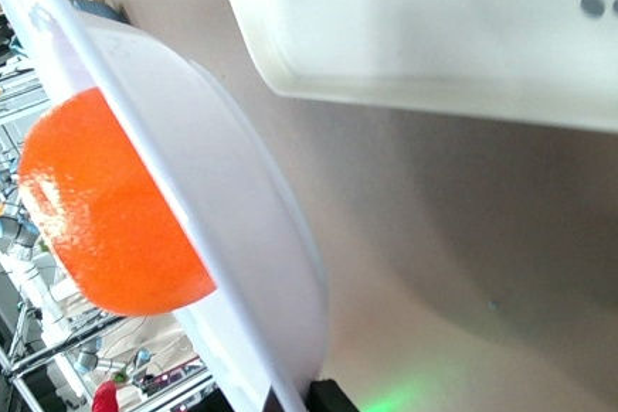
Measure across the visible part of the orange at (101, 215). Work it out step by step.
Real span: about 6.5 cm
Opposite edges: (44, 117), (159, 312)
Span in the image = sqrt((159 - 44)^2 + (312 - 117)^2) = 226 px
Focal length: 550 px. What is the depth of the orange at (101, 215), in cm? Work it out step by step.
Depth = focal length * real span / span in the image = 550 * 6.5 / 226 = 15.8 cm
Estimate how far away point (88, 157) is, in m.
0.146
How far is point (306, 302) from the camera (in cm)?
13.7
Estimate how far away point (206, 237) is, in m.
0.105
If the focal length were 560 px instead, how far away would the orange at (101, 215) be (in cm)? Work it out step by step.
Depth = focal length * real span / span in the image = 560 * 6.5 / 226 = 16.1 cm
